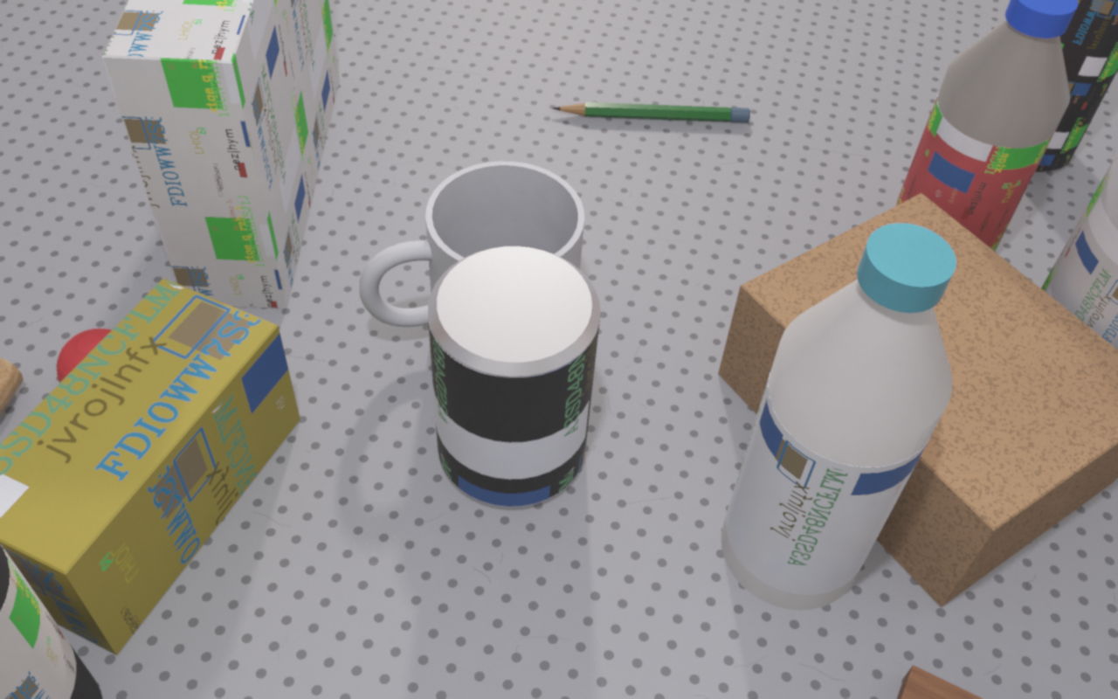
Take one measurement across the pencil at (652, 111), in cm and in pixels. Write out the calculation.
Real size ~ 12.9 cm
Edge pixels: (552, 108), (749, 115)
Size in pixels = sqrt((749 - 552)**2 + (115 - 108)**2) = 197 px
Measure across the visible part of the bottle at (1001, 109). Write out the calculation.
Real size ~ 6.2 cm
Edge pixels: (941, 83), (1054, 133)
Size in pixels = sqrt((1054 - 941)**2 + (133 - 83)**2) = 124 px
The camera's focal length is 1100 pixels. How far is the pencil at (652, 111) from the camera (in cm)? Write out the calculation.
Distance from the camera = focal length * real size / size in pixels = 1100 * 12.9 / 197 = 72.0 cm
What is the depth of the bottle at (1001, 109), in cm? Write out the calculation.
Distance from the camera = focal length * real size / size in pixels = 1100 * 6.2 / 124 = 55.0 cm
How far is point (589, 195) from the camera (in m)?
0.67
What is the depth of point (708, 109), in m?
0.72
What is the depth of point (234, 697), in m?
0.46
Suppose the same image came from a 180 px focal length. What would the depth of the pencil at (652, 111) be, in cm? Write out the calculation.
Distance from the camera = focal length * real size / size in pixels = 180 * 12.9 / 197 = 11.8 cm
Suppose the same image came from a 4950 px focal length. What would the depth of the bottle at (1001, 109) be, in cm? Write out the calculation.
Distance from the camera = focal length * real size / size in pixels = 4950 * 6.2 / 124 = 247.5 cm
